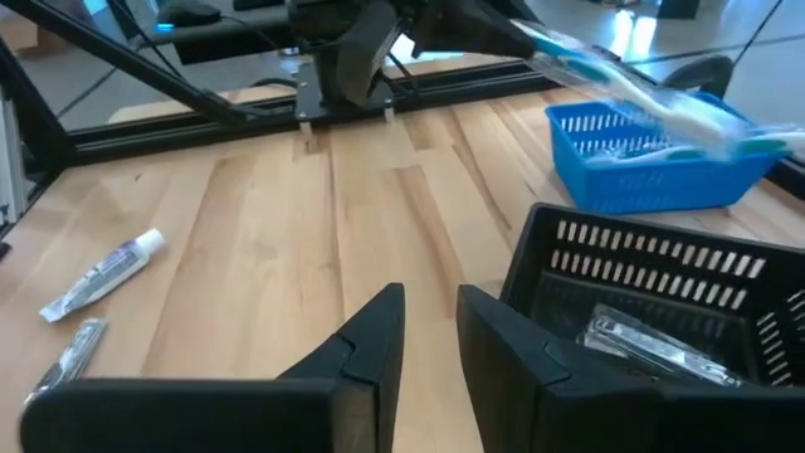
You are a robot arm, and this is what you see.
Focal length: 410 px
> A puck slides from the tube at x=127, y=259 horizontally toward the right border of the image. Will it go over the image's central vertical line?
Yes.
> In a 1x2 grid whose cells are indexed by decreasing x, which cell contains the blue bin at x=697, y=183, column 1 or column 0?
Column 0.
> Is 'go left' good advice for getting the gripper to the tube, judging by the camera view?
Yes.
